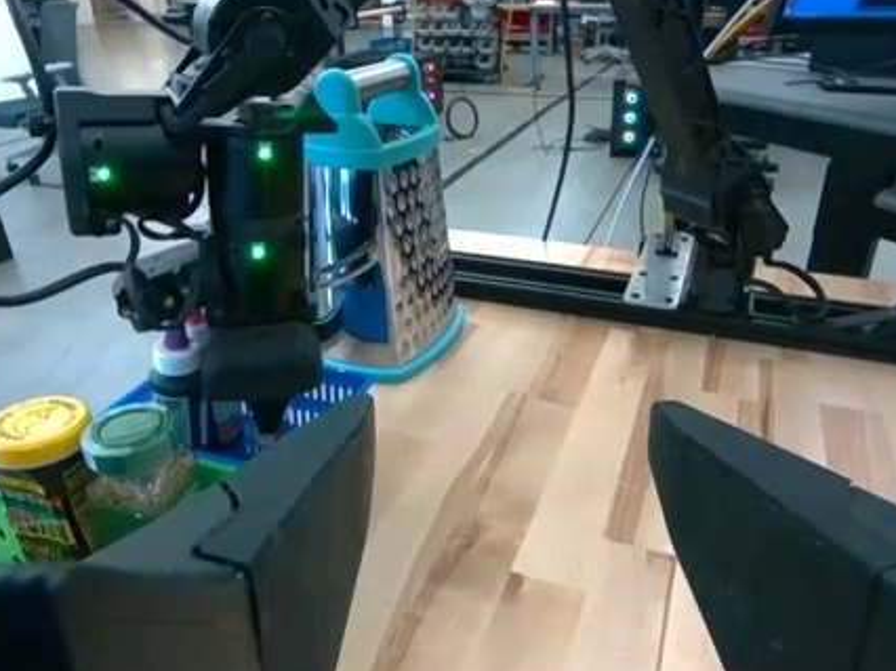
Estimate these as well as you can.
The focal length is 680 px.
Query: how far is the white cap at [173, 362] away from the gripper tips
In centimetres, please. Round it. Number only.
Result: 36
